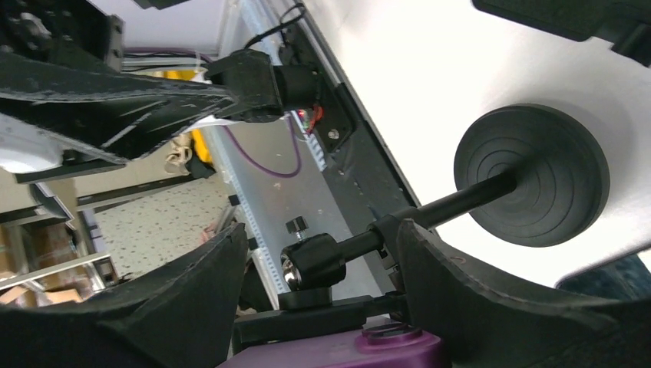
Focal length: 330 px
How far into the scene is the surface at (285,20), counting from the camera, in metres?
0.505
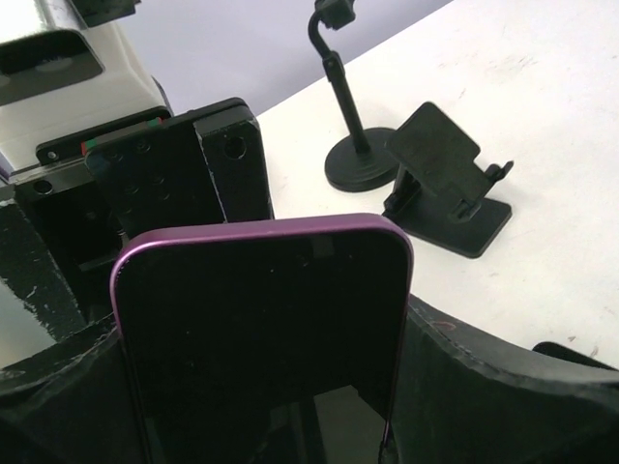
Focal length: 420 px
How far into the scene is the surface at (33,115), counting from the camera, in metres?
0.131
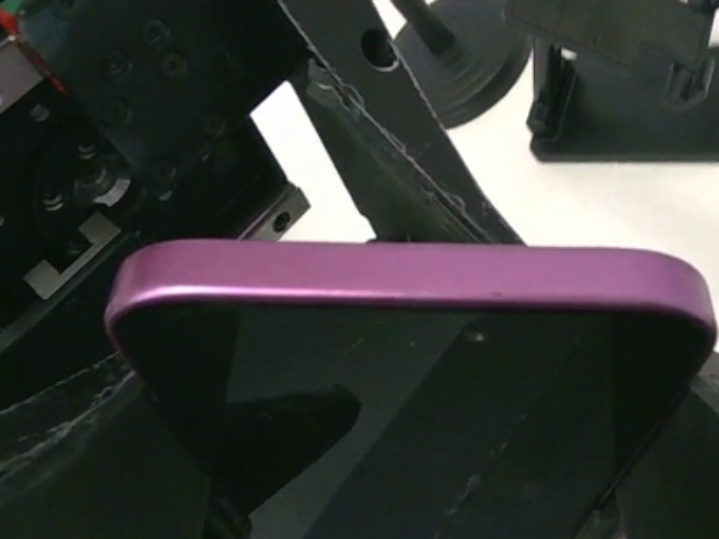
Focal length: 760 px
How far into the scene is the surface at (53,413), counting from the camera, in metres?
0.093
